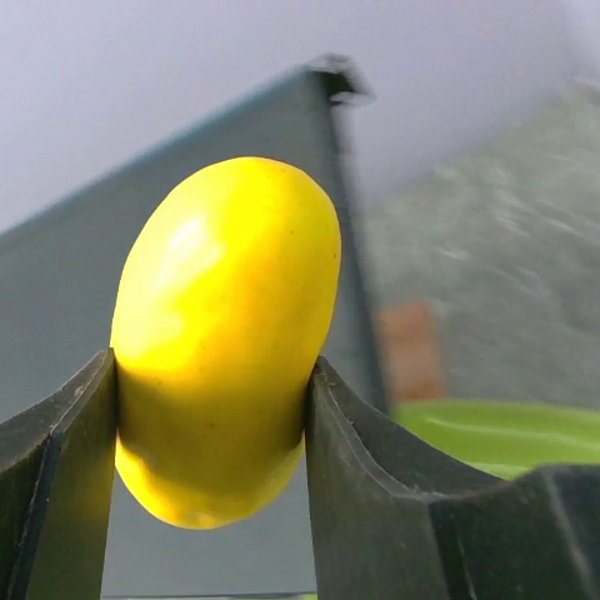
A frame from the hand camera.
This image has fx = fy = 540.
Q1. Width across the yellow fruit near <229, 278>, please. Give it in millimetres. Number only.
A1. 49

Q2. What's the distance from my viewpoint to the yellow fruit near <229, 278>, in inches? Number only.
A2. 4.4

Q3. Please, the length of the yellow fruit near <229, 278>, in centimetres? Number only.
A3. 9.1

